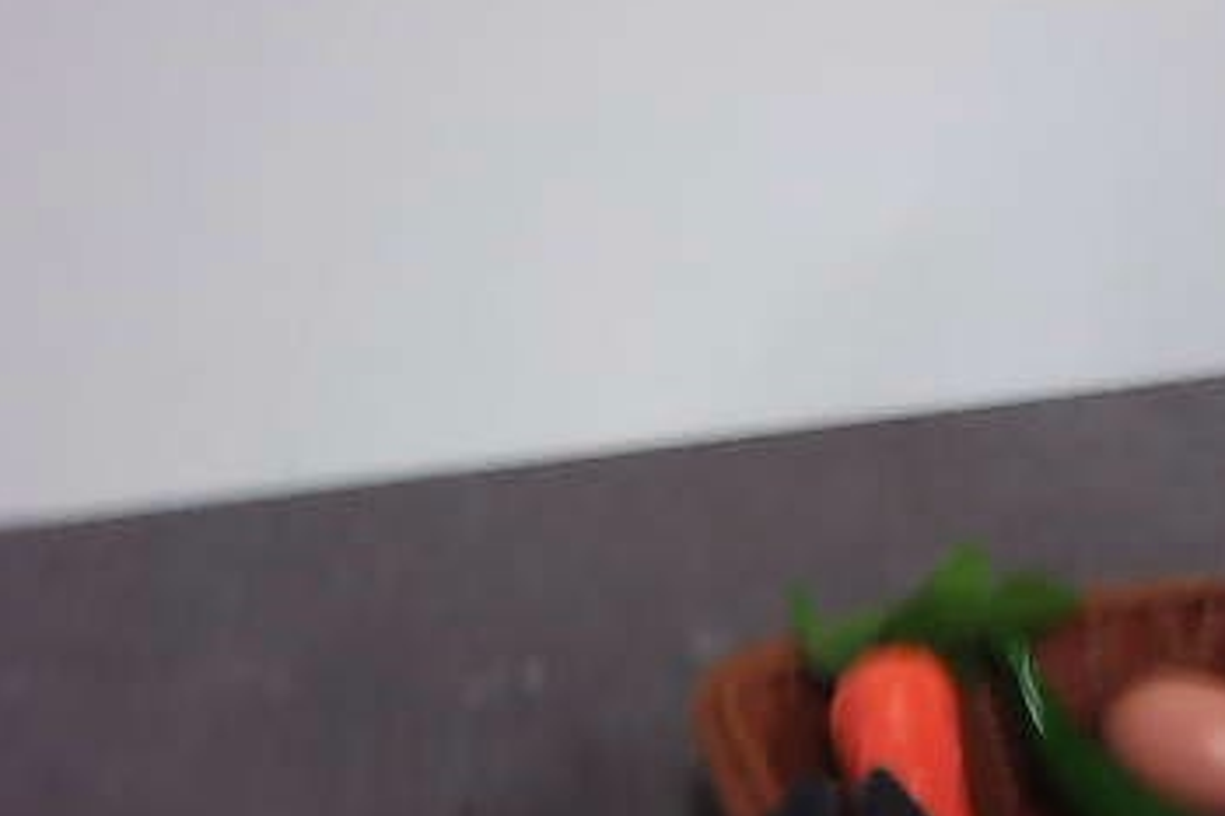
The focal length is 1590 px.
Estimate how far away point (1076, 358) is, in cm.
83.6
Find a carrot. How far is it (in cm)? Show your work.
Location: (897, 719)
Endpoints: (842, 766), (960, 750)
Size in the image = √((960 − 842)² + (766 − 750)²) = 119 px
Actual size ≈ 3.3 cm
Distance from the camera = focal length × actual size ÷ size in the image = 1590 × 3.3 ÷ 119 = 44.1 cm
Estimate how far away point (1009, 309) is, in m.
0.813
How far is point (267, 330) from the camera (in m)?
0.708
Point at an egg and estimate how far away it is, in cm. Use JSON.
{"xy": [1198, 737], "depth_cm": 46.2}
